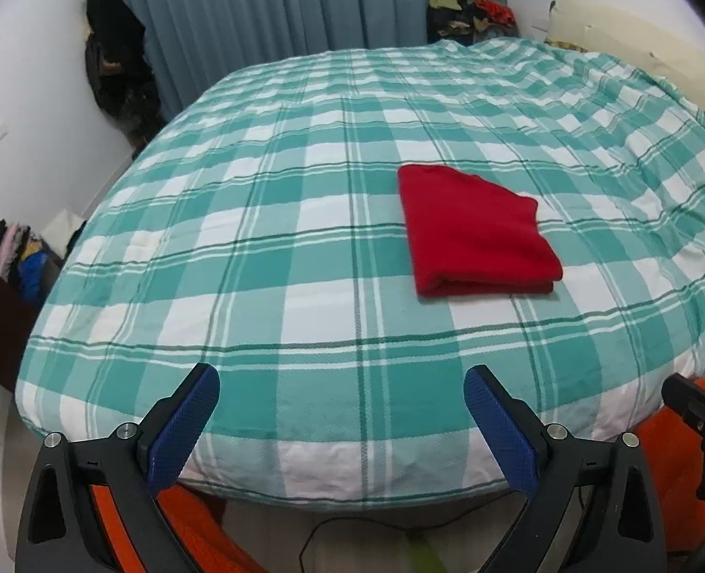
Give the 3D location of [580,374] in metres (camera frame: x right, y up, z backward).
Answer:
(0.247, -0.095, -0.248)

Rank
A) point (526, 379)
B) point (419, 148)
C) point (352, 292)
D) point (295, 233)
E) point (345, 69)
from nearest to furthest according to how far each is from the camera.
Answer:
point (526, 379)
point (352, 292)
point (295, 233)
point (419, 148)
point (345, 69)

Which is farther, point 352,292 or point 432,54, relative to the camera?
point 432,54

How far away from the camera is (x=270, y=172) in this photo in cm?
51.4

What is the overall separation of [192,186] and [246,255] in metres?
0.280

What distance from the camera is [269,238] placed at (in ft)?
1.334

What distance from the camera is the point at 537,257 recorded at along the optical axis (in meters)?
0.315

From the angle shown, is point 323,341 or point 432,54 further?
point 432,54

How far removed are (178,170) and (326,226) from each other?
46.2 cm

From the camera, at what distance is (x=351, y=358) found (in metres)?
0.284

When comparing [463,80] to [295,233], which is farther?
[463,80]

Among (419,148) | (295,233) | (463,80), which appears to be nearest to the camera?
(295,233)

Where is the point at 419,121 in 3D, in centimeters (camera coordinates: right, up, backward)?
(15.7, 37.6, -60.8)

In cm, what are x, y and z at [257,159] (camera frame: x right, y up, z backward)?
(-19.0, 25.9, -55.4)

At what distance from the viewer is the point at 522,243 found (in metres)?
0.324

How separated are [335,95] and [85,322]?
2.705 feet

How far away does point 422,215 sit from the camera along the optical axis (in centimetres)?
36.1

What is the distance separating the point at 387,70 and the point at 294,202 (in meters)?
0.867

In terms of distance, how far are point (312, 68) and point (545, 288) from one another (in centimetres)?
124.4

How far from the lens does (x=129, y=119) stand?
1668 millimetres

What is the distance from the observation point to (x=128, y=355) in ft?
0.987

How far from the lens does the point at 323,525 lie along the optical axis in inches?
22.12

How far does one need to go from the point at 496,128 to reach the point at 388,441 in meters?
0.692
